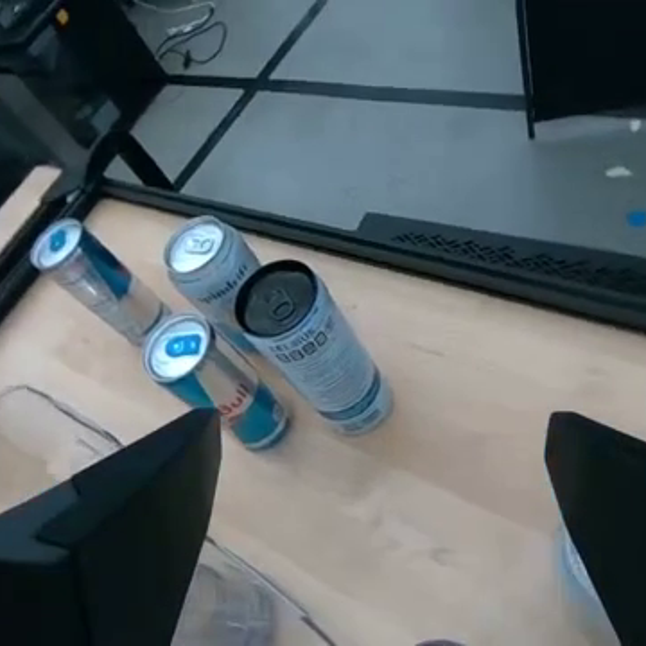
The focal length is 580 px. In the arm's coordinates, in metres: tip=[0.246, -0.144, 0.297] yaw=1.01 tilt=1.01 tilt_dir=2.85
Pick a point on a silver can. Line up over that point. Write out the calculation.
Silver can: at (70, 257)
Spot straight below the gripper: (551, 623)
Gap right in the image ≈ -0.318 m
Gap up in the image ≈ 0.273 m
Image right, in the arm's axes = (cos(yaw), sin(yaw)) = (cos(1.01), sin(1.01)) = (0.532, 0.847)
Image up, in the arm's axes = (-sin(yaw), cos(yaw)) = (-0.847, 0.532)
Move = gap right × image right + gap up × image up = -0.318 × (0.532, 0.847) + 0.273 × (-0.847, 0.532) = (-0.400, -0.124) m
Goal = tip + move = (0.246, -0.144) + (-0.400, -0.124) = (-0.154, -0.268) m
Distance to move = √((-0.400)² + (-0.124)²) = 0.419 m
Lined up before the move (within 0.02 m)? 0.419 ≥ 0.02, so no
